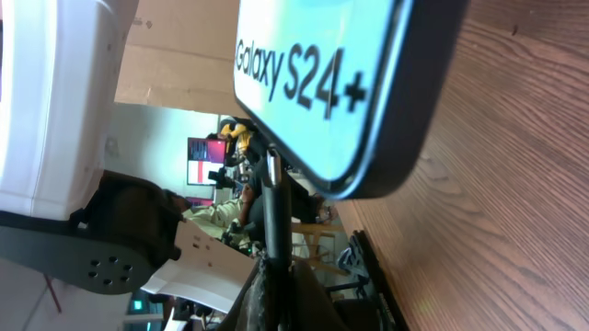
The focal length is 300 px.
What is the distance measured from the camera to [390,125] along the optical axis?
33 mm

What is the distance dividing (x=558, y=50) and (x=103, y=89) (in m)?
0.36

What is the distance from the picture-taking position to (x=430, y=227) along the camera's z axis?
14.86 inches

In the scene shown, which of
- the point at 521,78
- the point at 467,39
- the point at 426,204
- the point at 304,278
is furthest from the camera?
the point at 426,204

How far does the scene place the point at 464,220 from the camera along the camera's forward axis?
12.93 inches

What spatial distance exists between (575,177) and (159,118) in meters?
3.80

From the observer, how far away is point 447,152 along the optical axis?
0.36 metres

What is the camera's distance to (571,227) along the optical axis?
0.758ft

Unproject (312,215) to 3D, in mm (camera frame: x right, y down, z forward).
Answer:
(179, 442, 2569)

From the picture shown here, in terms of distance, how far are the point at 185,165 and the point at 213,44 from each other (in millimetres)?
3191

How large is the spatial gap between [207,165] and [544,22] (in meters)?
3.33

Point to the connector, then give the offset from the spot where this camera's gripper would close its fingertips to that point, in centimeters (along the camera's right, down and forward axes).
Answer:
(274,199), offset (-0.5, -2.5, -1.0)

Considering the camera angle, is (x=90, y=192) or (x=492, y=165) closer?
(x=90, y=192)

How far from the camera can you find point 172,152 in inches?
144.23

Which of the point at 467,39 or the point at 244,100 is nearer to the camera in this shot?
the point at 244,100

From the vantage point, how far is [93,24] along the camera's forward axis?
0.552ft

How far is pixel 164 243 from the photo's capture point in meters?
0.28

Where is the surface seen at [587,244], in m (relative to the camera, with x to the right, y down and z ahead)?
(0.221, 0.060, 0.221)
